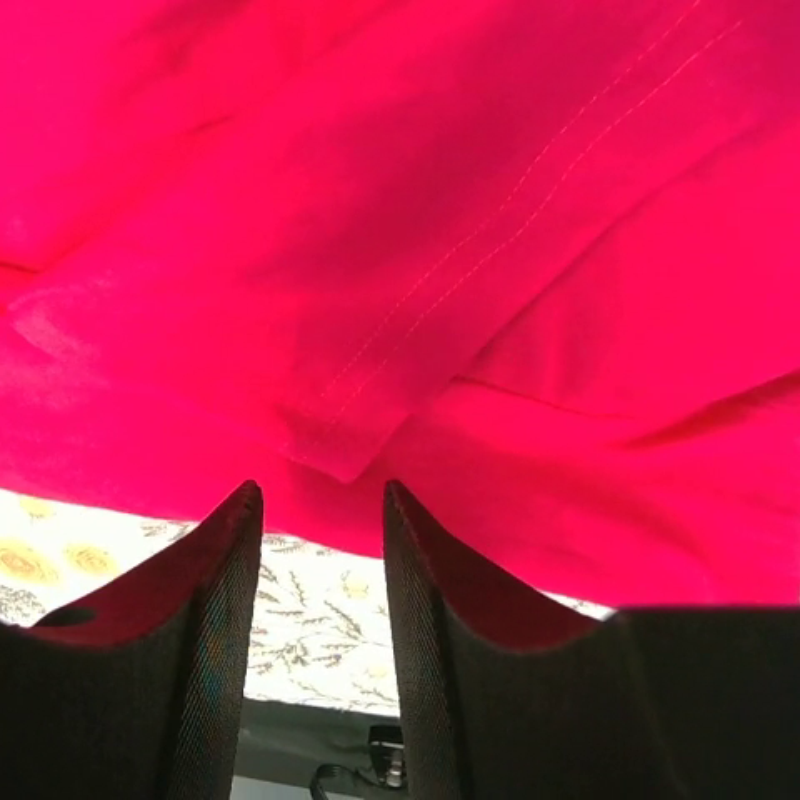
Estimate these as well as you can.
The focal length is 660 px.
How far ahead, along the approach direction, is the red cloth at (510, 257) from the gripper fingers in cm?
approximately 3.4 cm
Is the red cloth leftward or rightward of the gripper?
right
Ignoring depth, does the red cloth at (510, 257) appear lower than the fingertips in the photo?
no
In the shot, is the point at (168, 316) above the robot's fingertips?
yes
